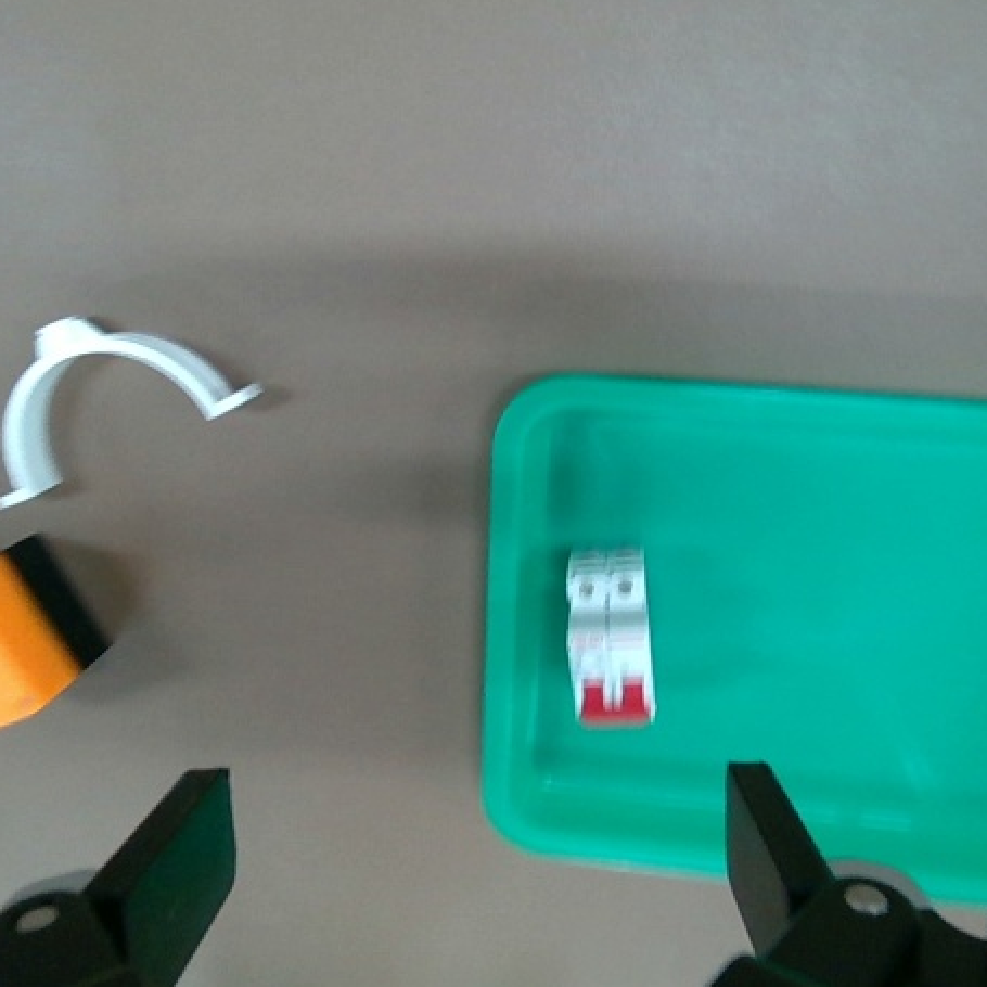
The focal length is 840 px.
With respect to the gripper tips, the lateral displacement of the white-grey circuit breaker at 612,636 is 4.7 cm right.
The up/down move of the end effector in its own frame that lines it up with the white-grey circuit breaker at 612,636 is 3.6 cm down.
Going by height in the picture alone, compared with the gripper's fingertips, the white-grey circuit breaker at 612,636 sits higher.
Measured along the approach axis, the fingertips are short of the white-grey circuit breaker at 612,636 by 20.3 cm.
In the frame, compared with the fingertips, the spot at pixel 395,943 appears lower.
